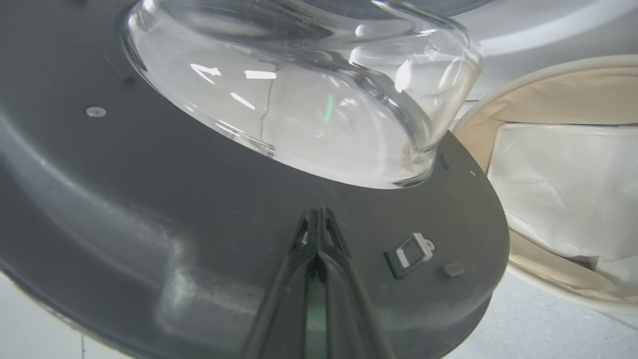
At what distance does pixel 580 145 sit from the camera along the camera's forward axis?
1.020ft

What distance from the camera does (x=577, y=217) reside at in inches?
13.74

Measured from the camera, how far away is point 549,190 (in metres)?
0.39

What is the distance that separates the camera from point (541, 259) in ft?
1.20

